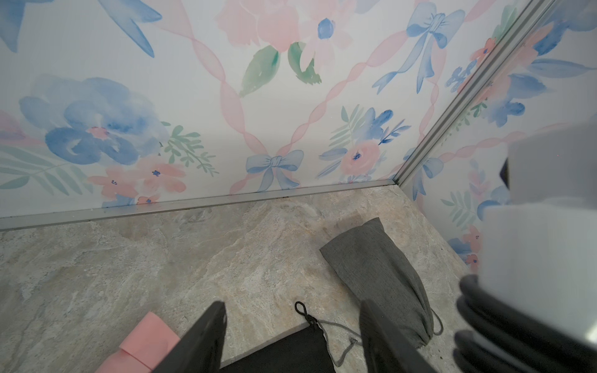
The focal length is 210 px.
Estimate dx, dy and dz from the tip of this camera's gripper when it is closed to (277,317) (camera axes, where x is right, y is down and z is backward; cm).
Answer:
(-2.8, 14.7, -25.0)

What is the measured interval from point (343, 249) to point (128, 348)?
337 mm

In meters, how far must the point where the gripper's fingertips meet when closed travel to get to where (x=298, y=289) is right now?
0.316

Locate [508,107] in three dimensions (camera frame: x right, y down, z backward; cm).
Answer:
(52.8, -19.2, -51.2)

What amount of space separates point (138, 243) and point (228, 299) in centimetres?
17.9

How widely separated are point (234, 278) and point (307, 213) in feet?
0.732

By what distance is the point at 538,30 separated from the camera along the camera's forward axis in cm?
46.1

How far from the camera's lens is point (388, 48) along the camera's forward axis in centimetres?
40.5

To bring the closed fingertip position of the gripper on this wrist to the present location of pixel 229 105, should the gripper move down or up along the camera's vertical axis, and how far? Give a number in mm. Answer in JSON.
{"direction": "up", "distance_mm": 188}

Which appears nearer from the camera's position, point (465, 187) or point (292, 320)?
point (292, 320)

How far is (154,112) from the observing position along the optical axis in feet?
1.063

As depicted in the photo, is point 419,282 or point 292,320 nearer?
point 292,320

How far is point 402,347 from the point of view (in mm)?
65

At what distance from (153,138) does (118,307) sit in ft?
0.797

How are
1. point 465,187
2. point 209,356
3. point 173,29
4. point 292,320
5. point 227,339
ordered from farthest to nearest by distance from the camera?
point 465,187 > point 292,320 > point 227,339 > point 173,29 > point 209,356

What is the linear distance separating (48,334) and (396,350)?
406 millimetres

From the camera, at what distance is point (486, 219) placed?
7.0cm

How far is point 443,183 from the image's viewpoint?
0.659 m

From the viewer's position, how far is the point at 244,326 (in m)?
0.323

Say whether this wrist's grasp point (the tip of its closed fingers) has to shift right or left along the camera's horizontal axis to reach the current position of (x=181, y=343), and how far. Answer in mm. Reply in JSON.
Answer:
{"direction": "left", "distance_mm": 37}

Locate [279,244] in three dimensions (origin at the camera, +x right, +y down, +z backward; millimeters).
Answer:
(-31, 107, -436)

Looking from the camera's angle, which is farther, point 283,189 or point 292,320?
point 283,189

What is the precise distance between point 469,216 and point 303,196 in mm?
494

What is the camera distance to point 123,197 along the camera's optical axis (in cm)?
39.7

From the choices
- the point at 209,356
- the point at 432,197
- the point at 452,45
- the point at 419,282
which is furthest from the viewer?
the point at 432,197

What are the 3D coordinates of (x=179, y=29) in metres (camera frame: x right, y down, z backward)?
(-0.149, -0.195, -0.271)

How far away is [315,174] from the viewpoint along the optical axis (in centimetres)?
58.4
